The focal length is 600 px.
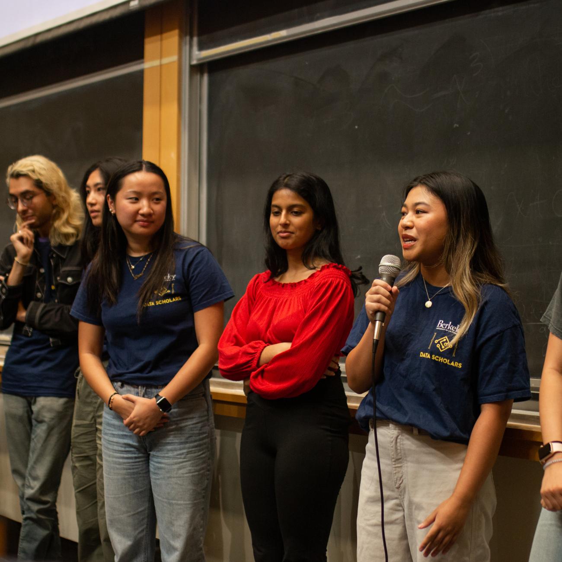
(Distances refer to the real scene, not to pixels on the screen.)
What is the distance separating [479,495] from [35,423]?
1.93 meters

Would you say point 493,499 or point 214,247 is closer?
point 493,499

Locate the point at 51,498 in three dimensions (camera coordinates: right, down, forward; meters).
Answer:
(-1.00, 0.95, 2.62)

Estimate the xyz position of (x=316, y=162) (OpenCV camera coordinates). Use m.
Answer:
(0.16, -0.54, 2.72)

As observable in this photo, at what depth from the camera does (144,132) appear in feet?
10.5

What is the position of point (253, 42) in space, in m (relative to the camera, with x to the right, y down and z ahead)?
(-0.13, -1.15, 2.88)

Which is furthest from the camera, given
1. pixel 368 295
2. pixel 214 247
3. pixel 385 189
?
pixel 214 247

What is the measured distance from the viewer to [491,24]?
89.3 inches

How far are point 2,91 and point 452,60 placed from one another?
3.09m

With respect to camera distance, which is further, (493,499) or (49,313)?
(49,313)

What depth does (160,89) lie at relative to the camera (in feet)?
10.3

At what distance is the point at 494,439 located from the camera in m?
1.50

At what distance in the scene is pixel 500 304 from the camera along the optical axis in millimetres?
1541

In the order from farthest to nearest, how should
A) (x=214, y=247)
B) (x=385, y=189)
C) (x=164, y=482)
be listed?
(x=214, y=247) > (x=385, y=189) > (x=164, y=482)

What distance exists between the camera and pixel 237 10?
2938mm

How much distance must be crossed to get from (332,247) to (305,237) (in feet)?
0.31

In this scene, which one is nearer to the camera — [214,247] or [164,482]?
[164,482]

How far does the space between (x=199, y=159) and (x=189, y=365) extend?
4.82 feet

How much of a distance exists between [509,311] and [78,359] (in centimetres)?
187

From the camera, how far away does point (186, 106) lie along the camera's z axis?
121 inches

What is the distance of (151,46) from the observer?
124 inches

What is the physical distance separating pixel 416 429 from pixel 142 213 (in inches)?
45.5

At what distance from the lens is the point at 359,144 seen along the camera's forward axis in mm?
2590
